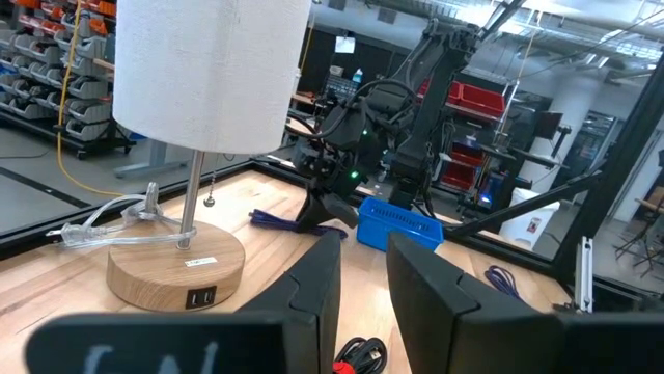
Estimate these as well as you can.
> up/down in my cam frame to face the small label @ (201, 261)
Down in the wrist-cam view.
> Relative to where the hand is now, is the small label @ (201, 261) left or right?
The answer is left.
> Determine if the end effector, advanced 100 millimeters along its pointing direction, would still be short of the small label @ (201, 261). (yes/no)
Yes.
